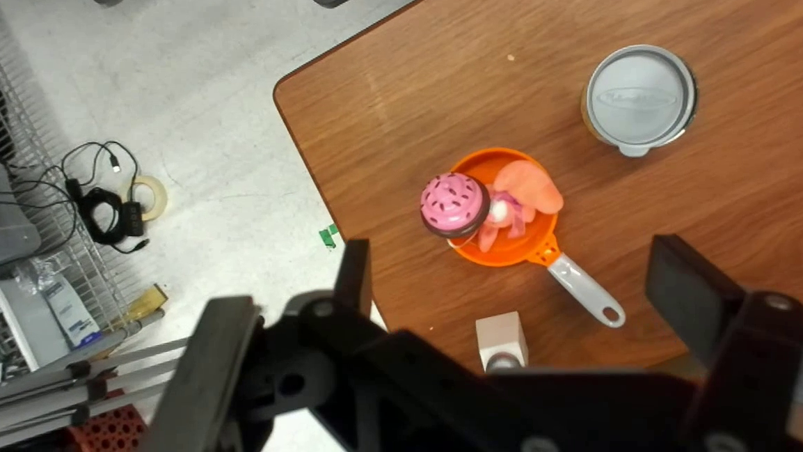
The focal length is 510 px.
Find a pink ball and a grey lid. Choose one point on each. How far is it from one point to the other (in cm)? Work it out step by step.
Pink ball: at (451, 203), depth ~ 34.0 cm
Grey lid: at (639, 95), depth ~ 33.1 cm
Gap across the image ~ 13.9 cm
Depth gap = 34.0 - 33.1 = 0.9 cm
Total distance = sqrt(gap across the image**2 + depth gap**2) = sqrt(13.9**2 + 0.9**2) = 13.9 cm
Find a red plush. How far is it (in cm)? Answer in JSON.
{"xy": [529, 188], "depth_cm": 35.8}
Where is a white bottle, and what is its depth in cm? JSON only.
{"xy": [499, 331], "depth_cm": 38.4}
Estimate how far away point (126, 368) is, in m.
1.173
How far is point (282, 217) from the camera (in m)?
1.238
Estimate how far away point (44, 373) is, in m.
0.868
